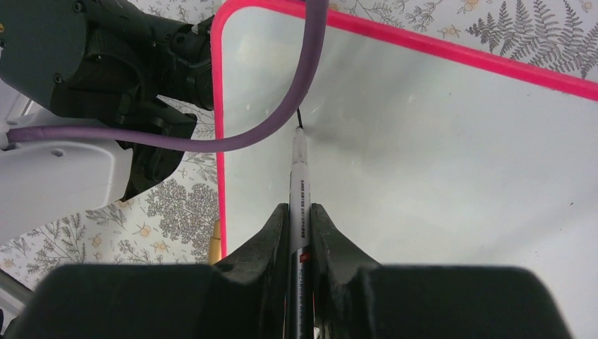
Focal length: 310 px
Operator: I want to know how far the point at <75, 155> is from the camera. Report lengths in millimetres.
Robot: 177 mm
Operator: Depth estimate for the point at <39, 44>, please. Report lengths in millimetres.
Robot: 147 mm
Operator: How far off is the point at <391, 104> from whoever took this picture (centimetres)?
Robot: 14.9 cm
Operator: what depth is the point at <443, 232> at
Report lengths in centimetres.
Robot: 20.2 cm
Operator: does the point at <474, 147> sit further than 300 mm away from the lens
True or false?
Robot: False
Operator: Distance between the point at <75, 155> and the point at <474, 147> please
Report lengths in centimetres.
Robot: 22.1 cm
